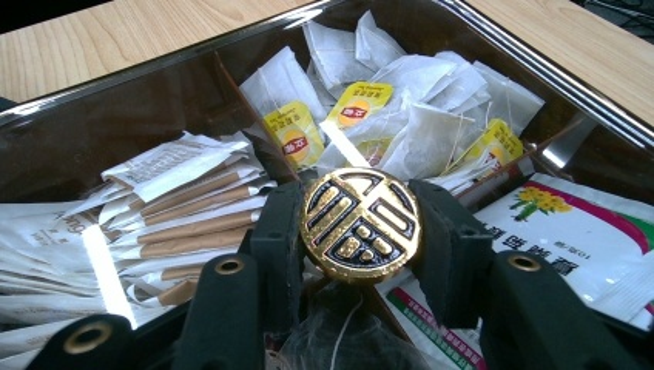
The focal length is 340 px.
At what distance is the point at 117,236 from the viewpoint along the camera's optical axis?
131 millimetres

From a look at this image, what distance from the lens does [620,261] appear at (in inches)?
4.43

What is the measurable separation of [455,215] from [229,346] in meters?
0.06

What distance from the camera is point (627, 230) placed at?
123 millimetres

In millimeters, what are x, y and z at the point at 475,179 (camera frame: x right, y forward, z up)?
(58, 131, 2)

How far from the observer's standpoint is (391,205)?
0.09 meters

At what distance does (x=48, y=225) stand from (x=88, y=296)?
0.178 feet

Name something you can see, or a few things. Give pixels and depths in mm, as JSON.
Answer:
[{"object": "gold knob", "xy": [360, 225], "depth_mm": 91}]

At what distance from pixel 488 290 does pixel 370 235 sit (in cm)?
3.1

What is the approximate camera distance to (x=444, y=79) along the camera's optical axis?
0.16 m

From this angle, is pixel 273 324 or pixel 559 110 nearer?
pixel 273 324

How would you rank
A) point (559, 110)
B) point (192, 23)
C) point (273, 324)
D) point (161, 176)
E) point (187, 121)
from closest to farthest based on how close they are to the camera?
point (273, 324)
point (161, 176)
point (559, 110)
point (187, 121)
point (192, 23)

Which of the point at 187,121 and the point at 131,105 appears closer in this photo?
the point at 131,105

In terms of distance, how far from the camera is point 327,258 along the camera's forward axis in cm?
8.7

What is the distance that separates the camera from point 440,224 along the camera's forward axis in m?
0.08

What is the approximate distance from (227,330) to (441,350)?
8.8 centimetres

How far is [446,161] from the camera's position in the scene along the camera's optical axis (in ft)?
0.51

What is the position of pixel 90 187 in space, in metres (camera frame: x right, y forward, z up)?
(-0.126, 0.177, -0.001)
